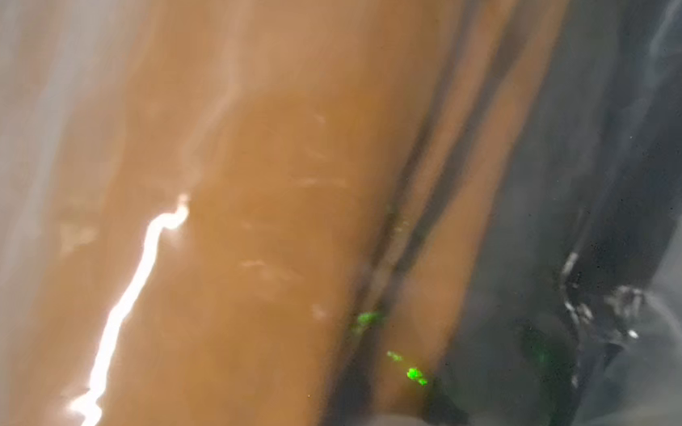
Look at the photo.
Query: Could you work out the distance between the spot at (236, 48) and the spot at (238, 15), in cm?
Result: They're about 0.4 cm apart.
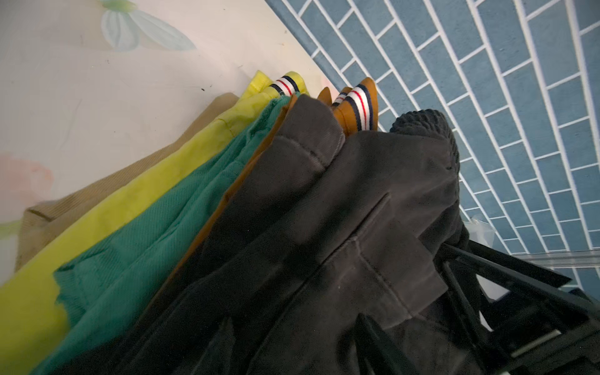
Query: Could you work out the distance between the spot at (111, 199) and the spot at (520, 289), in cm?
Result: They're about 27.9 cm apart.
